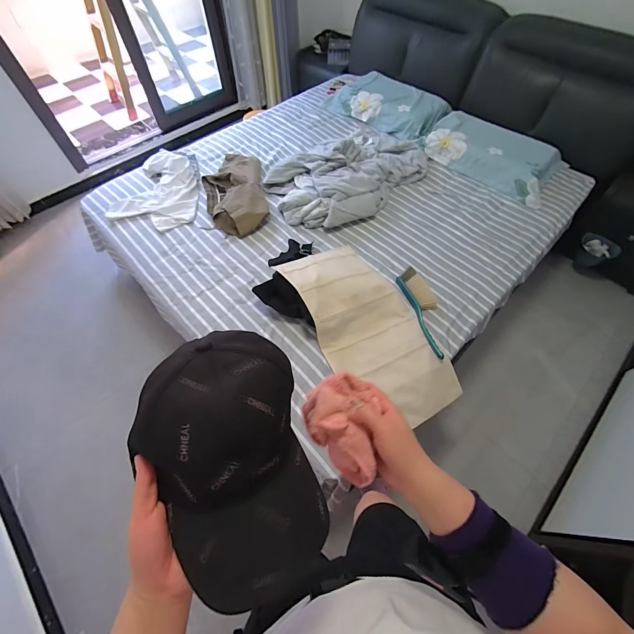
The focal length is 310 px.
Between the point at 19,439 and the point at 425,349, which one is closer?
the point at 425,349

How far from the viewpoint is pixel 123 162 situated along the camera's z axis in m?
2.269

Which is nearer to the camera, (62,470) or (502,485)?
(502,485)

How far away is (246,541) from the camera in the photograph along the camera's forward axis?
0.265m

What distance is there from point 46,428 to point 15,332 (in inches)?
20.60

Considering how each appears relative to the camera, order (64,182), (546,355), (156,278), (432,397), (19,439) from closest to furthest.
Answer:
(432,397) → (156,278) → (19,439) → (546,355) → (64,182)

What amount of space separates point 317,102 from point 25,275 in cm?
204.9

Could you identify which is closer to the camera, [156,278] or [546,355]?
[156,278]

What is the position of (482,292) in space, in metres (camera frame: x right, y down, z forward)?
(0.644, -0.093, 1.211)

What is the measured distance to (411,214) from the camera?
1479mm

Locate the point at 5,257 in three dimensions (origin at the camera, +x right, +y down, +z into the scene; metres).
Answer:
(-1.852, -0.355, 1.853)

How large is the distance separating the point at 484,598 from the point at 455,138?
1.940m

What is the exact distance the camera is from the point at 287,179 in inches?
60.86

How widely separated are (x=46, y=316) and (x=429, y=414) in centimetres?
193.5

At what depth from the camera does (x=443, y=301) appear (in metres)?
1.184

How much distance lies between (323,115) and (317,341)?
1.654m

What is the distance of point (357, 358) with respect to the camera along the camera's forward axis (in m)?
1.053

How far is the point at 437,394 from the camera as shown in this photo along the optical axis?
3.385 feet

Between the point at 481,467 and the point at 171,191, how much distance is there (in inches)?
72.96

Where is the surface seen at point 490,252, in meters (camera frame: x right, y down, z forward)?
(0.732, -0.271, 1.313)

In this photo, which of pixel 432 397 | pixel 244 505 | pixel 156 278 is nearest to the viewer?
pixel 244 505

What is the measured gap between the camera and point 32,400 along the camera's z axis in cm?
151.0

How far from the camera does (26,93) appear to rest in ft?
5.784
